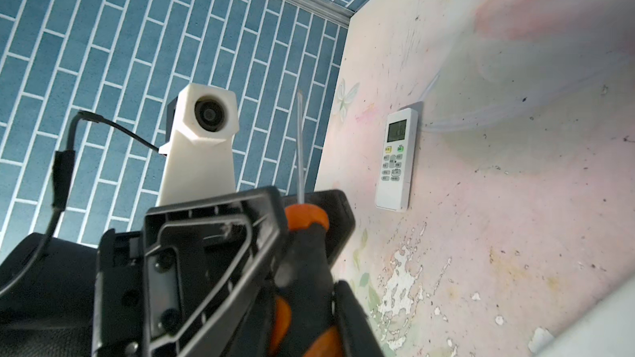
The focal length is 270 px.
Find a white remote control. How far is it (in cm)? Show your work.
Position in the image: (392, 190)
Edges: (390, 209), (404, 108)
Size in pixels = sqrt((404 - 390)**2 + (209 - 108)**2) = 102 px
True size ~ 13.1 cm
Depth = focal length * true size / size in pixels = 270 * 13.1 / 102 = 34.7 cm
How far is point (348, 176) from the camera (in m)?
0.51
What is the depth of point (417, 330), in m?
0.29
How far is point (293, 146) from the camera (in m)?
0.70
